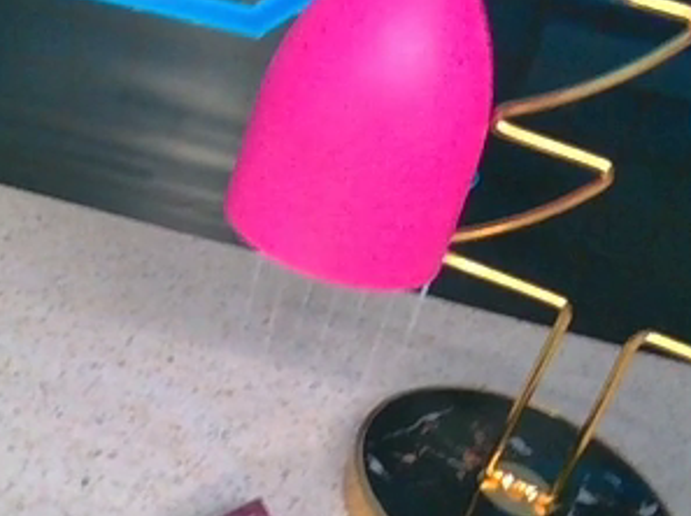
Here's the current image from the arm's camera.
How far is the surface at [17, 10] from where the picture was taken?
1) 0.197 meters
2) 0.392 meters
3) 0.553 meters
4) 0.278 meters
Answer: 3)
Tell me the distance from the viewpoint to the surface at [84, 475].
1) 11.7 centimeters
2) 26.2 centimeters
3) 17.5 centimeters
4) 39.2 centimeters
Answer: 4)
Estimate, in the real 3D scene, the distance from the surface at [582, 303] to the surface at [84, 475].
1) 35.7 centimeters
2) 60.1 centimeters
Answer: 1)
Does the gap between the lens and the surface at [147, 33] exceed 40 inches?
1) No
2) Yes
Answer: 1)
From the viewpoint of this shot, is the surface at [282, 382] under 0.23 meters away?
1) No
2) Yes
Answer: 1)
